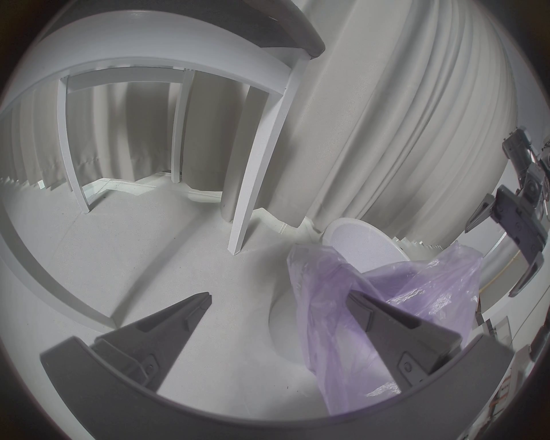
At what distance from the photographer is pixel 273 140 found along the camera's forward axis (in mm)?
207

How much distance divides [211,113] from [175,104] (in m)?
0.163

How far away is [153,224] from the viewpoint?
0.346 meters

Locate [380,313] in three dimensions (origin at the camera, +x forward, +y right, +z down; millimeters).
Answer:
(55, 52, 45)

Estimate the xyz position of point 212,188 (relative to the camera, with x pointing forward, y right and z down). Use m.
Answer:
(0.485, -0.212, -0.111)

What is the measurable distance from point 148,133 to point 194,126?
0.171m

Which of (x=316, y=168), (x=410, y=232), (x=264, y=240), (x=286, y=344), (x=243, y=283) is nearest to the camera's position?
(x=286, y=344)

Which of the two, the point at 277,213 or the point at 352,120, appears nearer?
the point at 352,120

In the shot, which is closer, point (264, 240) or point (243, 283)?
point (243, 283)

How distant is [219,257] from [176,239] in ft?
0.413

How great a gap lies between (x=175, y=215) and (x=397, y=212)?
3.189 ft

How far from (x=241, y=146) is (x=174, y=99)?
0.319 meters

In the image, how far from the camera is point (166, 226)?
14.18 inches

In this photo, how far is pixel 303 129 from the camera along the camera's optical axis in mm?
358

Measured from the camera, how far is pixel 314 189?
1.384ft

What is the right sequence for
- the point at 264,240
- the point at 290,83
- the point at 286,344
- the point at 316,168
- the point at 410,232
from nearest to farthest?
the point at 290,83 < the point at 286,344 < the point at 316,168 < the point at 264,240 < the point at 410,232

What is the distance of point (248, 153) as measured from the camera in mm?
319

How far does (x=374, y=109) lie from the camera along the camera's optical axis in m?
0.313

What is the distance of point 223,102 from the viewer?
31.0 cm

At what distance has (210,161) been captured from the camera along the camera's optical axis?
41.5 centimetres

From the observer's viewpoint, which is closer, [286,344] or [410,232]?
[286,344]

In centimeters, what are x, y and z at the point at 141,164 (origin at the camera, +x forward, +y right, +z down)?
(37.4, -44.6, -18.7)

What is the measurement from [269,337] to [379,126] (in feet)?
1.936
